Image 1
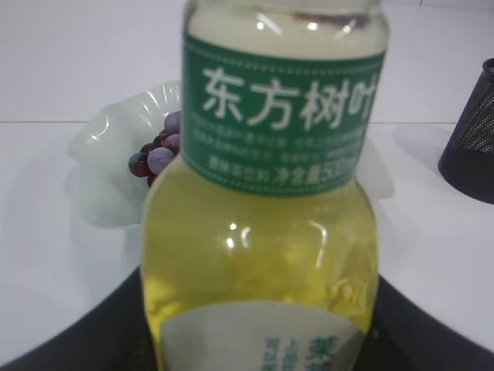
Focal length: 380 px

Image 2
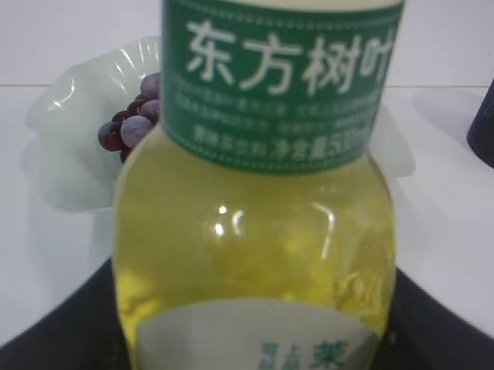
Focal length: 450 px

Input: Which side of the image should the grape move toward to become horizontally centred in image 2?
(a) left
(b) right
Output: (b) right
